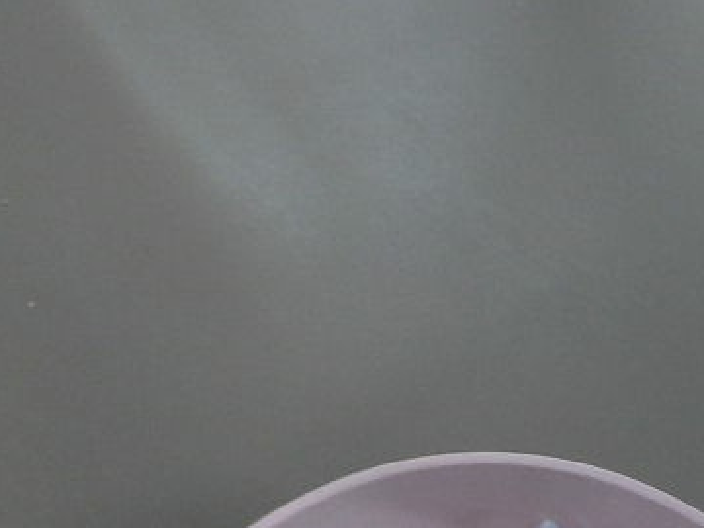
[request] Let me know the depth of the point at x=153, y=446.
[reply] It's 347 millimeters away.
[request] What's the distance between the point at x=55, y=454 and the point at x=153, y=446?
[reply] It comes to 36 millimeters.
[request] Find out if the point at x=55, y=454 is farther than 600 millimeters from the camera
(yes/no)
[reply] No
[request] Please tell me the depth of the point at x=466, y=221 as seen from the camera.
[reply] 401 millimeters, roughly.
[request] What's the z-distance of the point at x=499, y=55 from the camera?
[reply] That's 456 millimeters.
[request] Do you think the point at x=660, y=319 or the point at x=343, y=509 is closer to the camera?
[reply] Closer: the point at x=343, y=509
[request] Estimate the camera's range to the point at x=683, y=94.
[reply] Its depth is about 439 millimeters.
